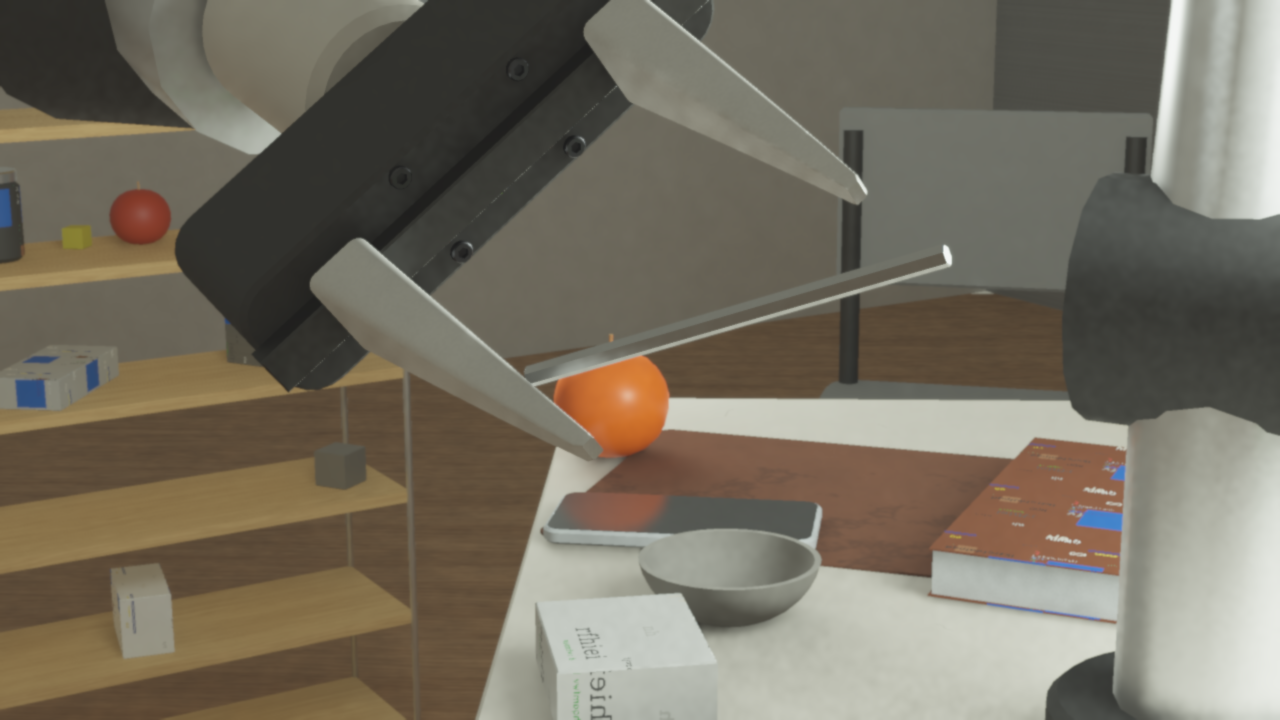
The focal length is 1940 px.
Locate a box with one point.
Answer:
(625, 659)

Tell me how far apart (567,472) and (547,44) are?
0.758 metres

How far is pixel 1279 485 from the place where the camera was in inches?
26.96

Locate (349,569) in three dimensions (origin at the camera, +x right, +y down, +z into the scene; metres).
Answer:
(-0.421, 0.304, 2.815)

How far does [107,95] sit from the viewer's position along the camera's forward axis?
55.4 cm

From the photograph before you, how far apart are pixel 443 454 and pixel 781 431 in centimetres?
286.3

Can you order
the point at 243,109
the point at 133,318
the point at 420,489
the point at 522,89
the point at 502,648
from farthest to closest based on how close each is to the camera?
1. the point at 133,318
2. the point at 420,489
3. the point at 502,648
4. the point at 243,109
5. the point at 522,89

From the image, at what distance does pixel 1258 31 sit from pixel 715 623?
378 millimetres

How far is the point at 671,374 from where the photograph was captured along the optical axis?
15.504 feet

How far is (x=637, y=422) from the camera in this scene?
1154 mm

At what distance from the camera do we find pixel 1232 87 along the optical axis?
26.48 inches

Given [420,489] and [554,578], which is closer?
[554,578]

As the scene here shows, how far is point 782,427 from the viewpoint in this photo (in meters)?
1.254

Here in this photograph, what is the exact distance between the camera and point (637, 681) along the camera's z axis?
79.6cm

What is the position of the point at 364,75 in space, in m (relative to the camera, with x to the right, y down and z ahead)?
(-0.062, -0.064, 0.436)

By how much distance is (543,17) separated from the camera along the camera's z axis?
0.412 metres

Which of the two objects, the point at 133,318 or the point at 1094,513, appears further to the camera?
the point at 133,318

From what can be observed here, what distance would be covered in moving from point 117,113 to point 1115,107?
4.836 metres
